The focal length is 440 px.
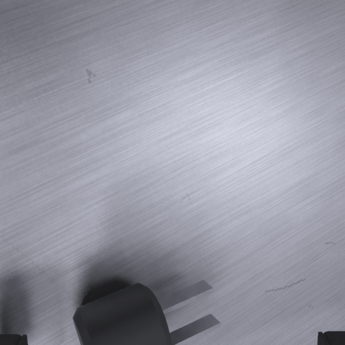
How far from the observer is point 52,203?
12.4 centimetres

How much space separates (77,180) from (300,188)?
82 mm

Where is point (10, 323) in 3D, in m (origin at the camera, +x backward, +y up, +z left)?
(-0.125, -0.044, 0.047)

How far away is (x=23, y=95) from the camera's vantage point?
0.380ft

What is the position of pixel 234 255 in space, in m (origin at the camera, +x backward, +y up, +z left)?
(-0.153, -0.029, -0.022)

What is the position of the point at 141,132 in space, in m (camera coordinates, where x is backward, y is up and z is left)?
(-0.131, 0.012, 0.009)

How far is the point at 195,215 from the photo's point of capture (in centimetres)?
14.4

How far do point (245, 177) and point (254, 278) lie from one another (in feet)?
0.124

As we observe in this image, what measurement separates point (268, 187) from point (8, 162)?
3.43 inches

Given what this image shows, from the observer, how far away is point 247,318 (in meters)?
0.160

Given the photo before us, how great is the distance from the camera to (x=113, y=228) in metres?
0.133

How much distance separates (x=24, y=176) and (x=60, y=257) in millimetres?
26

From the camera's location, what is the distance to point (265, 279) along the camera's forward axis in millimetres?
161

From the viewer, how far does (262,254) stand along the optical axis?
6.23 inches

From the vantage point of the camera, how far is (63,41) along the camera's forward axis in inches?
4.64

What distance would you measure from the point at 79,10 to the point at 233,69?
0.169 ft

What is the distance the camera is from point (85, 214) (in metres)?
0.129
